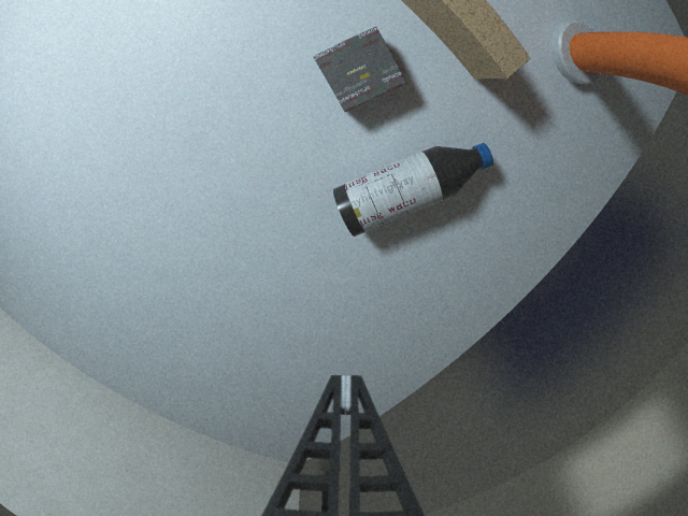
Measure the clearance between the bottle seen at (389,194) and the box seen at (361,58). 7.5 centimeters
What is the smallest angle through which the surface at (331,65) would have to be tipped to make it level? 0°
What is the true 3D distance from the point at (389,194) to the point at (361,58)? 14.6 centimeters
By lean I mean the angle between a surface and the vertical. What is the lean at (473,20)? 90°
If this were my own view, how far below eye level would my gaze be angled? 59°
